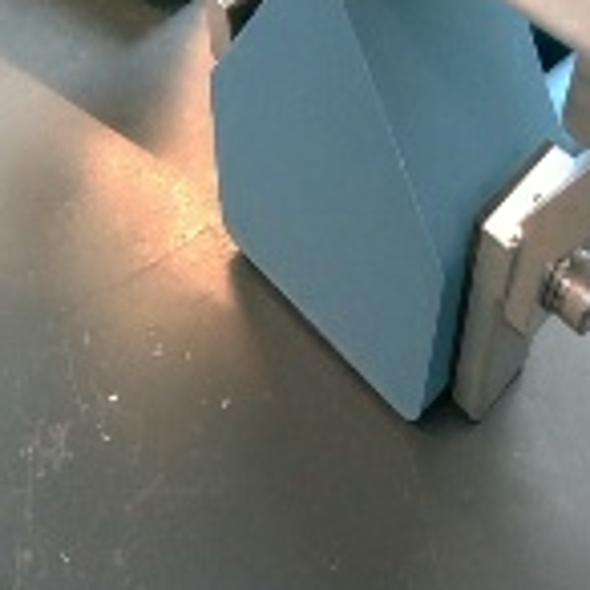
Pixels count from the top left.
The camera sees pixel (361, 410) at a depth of 13 cm.
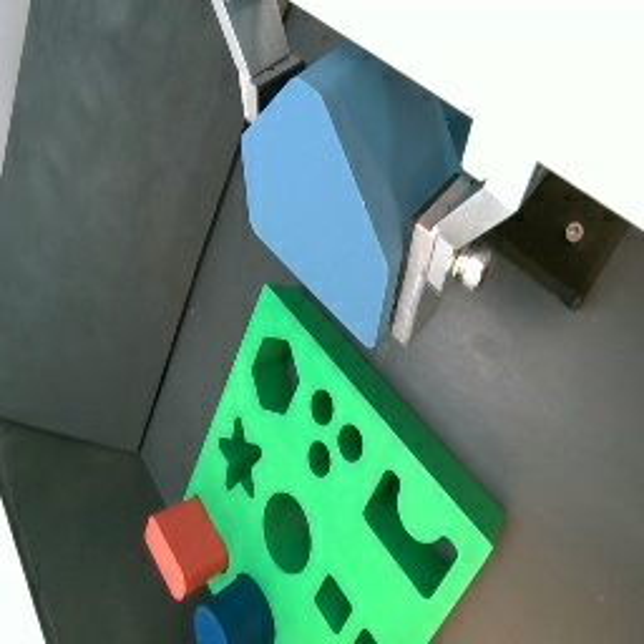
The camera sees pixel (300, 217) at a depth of 14 cm.
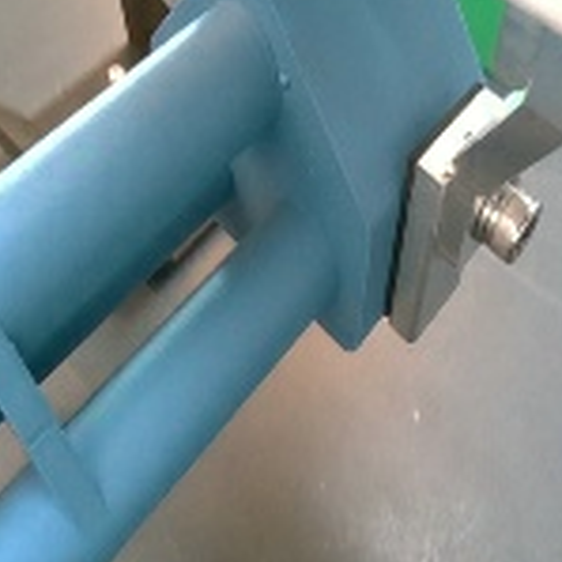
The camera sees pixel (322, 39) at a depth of 11 cm.
